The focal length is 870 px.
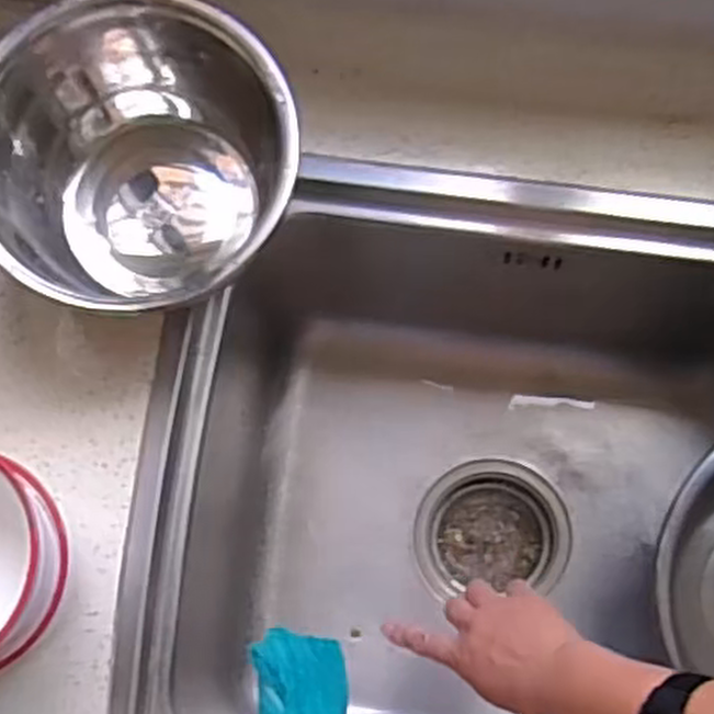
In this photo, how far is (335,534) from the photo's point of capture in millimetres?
769

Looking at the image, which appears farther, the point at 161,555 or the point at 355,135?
the point at 355,135

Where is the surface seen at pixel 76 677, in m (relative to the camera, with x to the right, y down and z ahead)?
(-0.179, 0.205, 0.536)

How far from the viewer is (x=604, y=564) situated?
0.755m

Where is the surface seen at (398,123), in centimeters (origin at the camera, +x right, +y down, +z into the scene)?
(3.0, -15.4, 64.0)

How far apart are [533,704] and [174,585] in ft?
0.808

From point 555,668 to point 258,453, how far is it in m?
0.347

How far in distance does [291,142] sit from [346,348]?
0.907 ft

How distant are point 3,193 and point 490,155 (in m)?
0.316

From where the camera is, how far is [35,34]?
551 mm

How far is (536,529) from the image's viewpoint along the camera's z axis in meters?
0.795

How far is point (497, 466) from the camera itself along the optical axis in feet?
2.575

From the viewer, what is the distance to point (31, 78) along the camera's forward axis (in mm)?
556

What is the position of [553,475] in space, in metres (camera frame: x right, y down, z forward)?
(0.178, 0.109, 0.775)

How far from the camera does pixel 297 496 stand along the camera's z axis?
0.776 metres

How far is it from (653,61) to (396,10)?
17.1 centimetres

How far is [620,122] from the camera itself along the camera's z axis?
0.627 m

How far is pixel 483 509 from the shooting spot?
2.662 ft

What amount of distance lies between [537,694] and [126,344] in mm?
355
